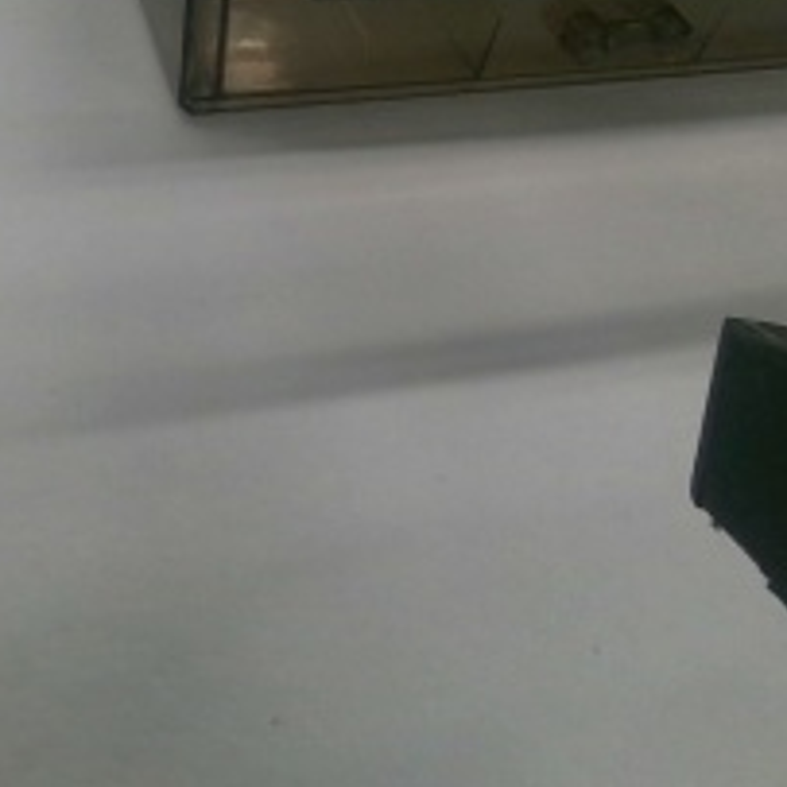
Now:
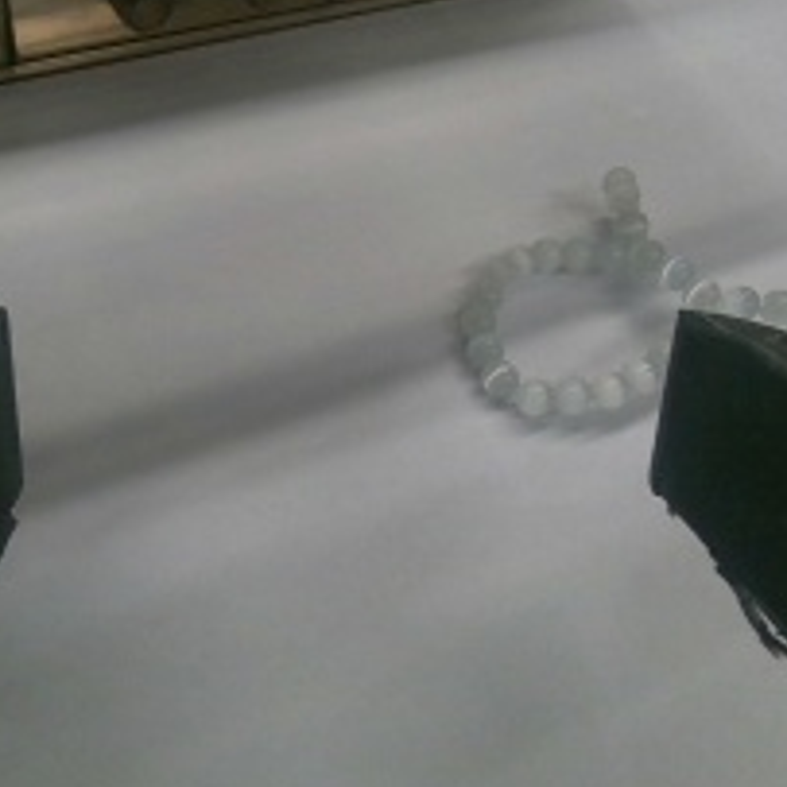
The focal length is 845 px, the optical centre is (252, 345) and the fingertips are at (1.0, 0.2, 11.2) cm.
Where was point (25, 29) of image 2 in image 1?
[496, 55]
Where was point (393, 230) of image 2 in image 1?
[760, 228]
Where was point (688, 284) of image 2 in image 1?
out of view
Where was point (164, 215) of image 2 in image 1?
[593, 196]
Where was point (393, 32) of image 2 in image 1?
[738, 89]
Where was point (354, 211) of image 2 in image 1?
[728, 211]
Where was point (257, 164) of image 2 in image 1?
[653, 171]
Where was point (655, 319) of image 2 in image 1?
out of view
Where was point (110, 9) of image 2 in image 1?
[560, 48]
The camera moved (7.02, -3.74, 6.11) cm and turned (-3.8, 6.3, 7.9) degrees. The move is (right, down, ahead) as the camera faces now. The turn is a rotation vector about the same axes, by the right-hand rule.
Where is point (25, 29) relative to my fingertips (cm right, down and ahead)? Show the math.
In image 1: (496, 55)
Lens distortion: small
With the camera's turn undone = (496, 55) rotated by (3.8, -6.3, -7.9) degrees = (358, -26)
Disparity in x = 358 - 25 = 333 px
Pixels from centre = 358 - 252 = 106 px
Depth = (focal length * move right - pixels from centre * move ahead) / disparity = (845 * 7.02 - 106 * 6.11) / 333 = (5931.9 - 647.66) / 333 = 5284.24 / 333 = 15.9 cm
Right of the camera = (x - centre x) * depth / focal length = (25 - 252) * 15.9 / 845 = -4.3 cm
Down from the camera = (y - centre y) * depth / focal length = (29 - 345) * 15.9 / 845 = -5.9 cm
From the fingertips = (right, down, depth) - fingertips = (-4.3, -5.9, 15.9) - (1.0, 0.2, 11.2) = (-5.3, -6.1, 4.7) cm
If I closed now, would that point be between the fingertips? no
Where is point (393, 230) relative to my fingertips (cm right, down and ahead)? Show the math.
In image 1: (760, 228)
Lens distortion: small
With the camera's turn undone = (760, 228) rotated by (3.8, -6.3, -7.9) degrees = (624, 119)
Disparity in x = 624 - 393 = 231 px
Pixels from centre = 624 - 252 = 372 px
Depth = (focal length * move right - pixels from centre * move ahead) / disparity = (845 * 7.02 - 372 * 6.11) / 231 = (5931.9 - 2272.92) / 231 = 3658.98 / 231 = 15.8 cm
Right of the camera = (x - centre x) * depth / focal length = (393 - 252) * 15.8 / 845 = 2.6 cm
Down from the camera = (y - centre y) * depth / focal length = (230 - 345) * 15.8 / 845 = -2.2 cm
From the fingertips = (right, down, depth) - fingertips = (2.6, -2.2, 15.8) - (1.0, 0.2, 11.2) = (1.6, -2.4, 4.6) cm
If I closed now, would that point be between the fingertips? no
